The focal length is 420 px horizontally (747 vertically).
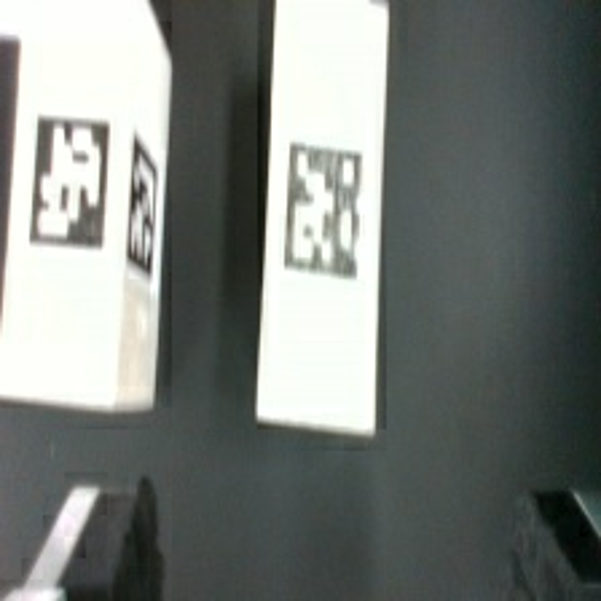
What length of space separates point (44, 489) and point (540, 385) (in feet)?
0.528

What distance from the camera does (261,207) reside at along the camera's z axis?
0.144 meters

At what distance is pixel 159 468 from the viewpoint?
13.6cm

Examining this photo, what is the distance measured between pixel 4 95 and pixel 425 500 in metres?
0.161

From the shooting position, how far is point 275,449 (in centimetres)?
13.7

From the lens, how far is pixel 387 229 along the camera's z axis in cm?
14.3

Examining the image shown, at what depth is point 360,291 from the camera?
11.1cm

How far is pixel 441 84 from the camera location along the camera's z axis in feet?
0.485

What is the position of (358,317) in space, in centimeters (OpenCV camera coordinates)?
(1.4, 0.3, 11.0)

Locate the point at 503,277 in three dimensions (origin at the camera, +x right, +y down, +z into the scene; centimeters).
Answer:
(6.6, -0.3, 14.2)

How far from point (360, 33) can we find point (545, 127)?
0.247ft

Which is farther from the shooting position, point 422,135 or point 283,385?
point 422,135

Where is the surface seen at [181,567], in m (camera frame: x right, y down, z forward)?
(-0.039, 0.048, 0.133)

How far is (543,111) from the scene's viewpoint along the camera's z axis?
0.490ft

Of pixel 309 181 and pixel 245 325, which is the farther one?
pixel 245 325

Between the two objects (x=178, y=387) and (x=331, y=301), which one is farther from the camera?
(x=178, y=387)

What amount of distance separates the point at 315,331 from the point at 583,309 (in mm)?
98

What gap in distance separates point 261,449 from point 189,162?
0.194 ft

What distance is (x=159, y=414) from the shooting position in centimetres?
13.7

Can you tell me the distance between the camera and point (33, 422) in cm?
13.5

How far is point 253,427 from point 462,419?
0.224ft
